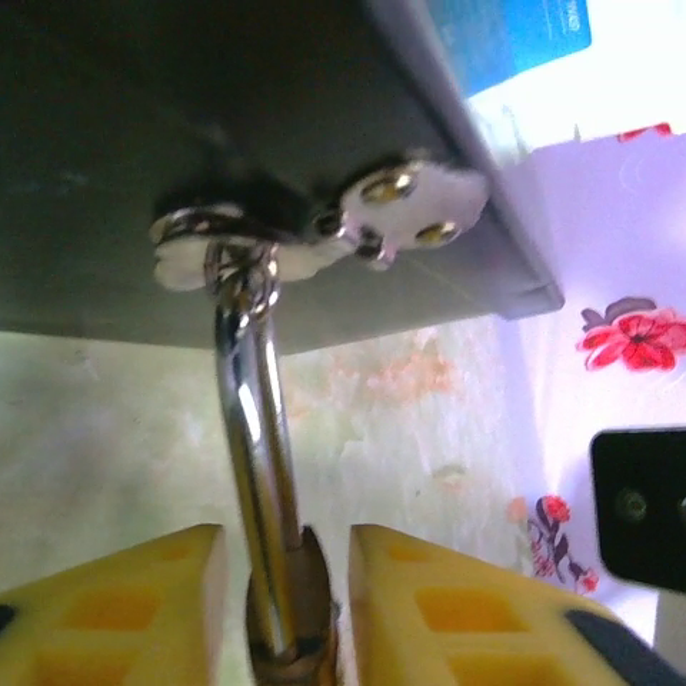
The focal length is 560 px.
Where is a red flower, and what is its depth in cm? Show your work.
Pixel: (649, 339)
Endpoints: (641, 311), (643, 369)
Apparent span = √((643 - 641)² + (369 - 311)²) = 58 px
True span ≈ 6.3 cm
Distance = focal length × true span / apparent span = 560 × 6.3 / 58 = 60.8 cm
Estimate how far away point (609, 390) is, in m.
0.611
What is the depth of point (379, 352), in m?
0.272
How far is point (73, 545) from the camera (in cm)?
10.5
